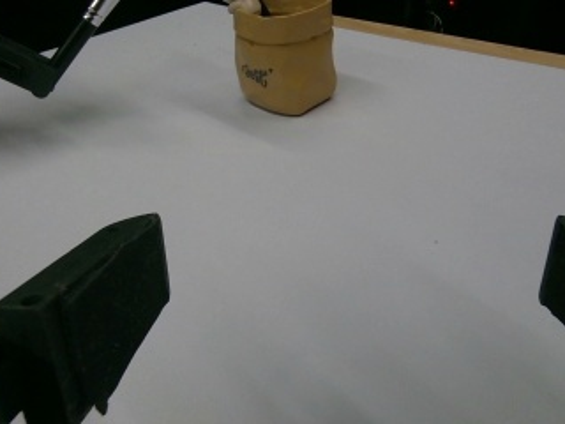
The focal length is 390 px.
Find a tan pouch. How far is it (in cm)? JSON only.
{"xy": [285, 39], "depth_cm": 27.1}
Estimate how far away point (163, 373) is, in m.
0.157
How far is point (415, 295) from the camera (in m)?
0.176
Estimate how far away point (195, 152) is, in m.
0.283
